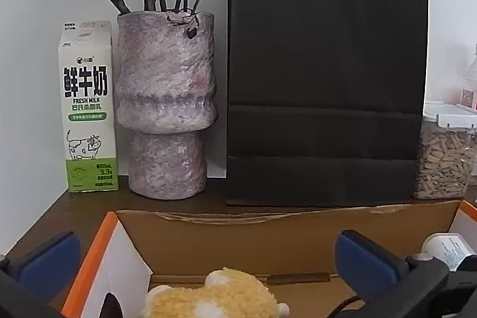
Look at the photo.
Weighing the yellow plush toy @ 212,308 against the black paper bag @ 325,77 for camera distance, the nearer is the yellow plush toy.
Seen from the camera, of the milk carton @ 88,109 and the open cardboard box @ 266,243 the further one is the milk carton.
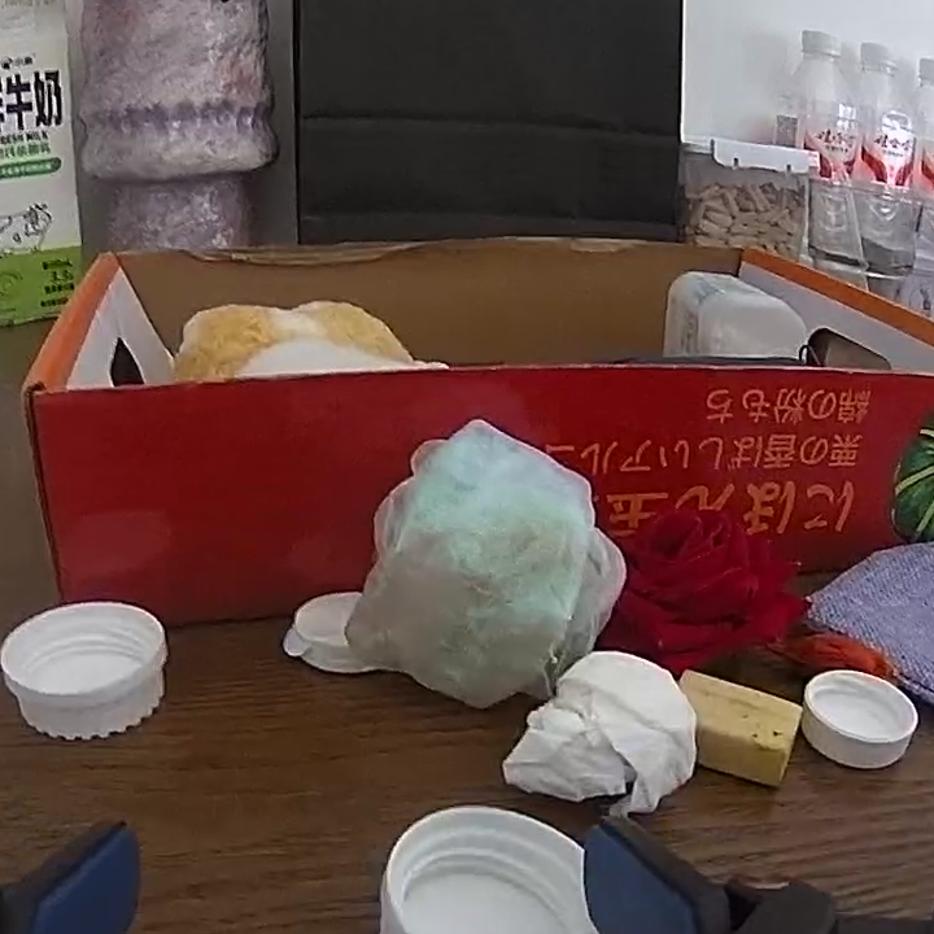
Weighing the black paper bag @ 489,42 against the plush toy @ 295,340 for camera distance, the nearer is the plush toy.
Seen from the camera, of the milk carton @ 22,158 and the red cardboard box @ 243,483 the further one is the milk carton.
